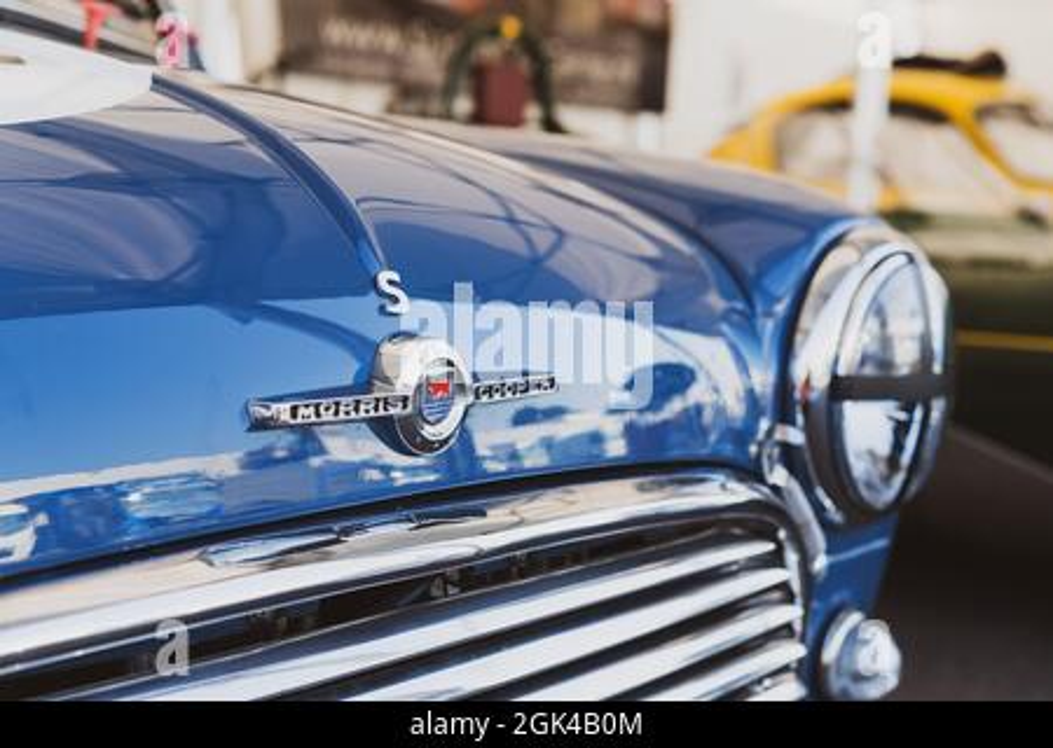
Prompt: How far off is the morris cooper badge at (405, 396) from the chrome grille slat at (429, 629)?
Response: 12.7 centimetres.

Prompt: Is the headlight glass at (871, 372) out past 65 centimetres from the camera?
Response: Yes.

Prompt: Please identify which of the spot at pixel (679, 340) and the morris cooper badge at (405, 396) is nearest the camera.
Response: The morris cooper badge at (405, 396).

Prompt: What is the distance between the camera and the chrome grille slat at (429, 629)?
Response: 111.3 centimetres.

